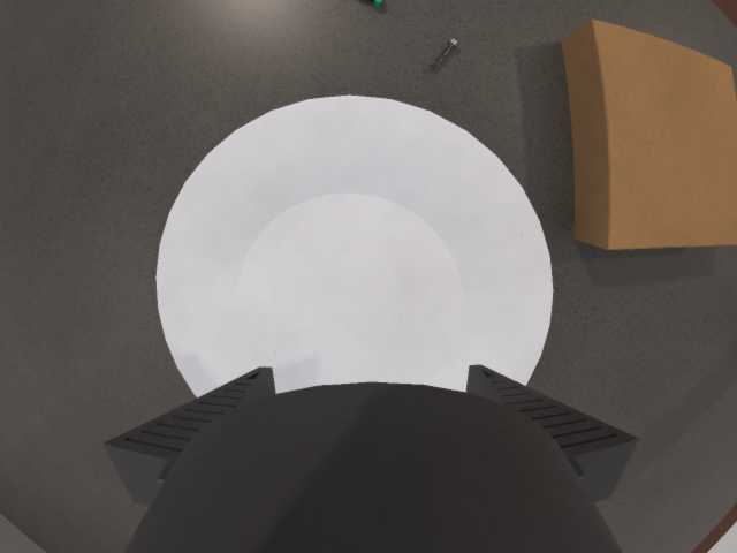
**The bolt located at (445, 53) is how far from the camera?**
16.2 cm

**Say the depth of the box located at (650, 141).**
13.6 cm

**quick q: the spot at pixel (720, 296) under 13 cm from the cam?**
Nope

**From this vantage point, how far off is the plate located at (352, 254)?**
19.2 cm

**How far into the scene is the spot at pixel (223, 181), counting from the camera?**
17.4 cm

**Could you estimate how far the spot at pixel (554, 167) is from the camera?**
17.9 cm

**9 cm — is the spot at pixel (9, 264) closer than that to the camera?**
Nope

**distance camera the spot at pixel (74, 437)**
25.3 cm

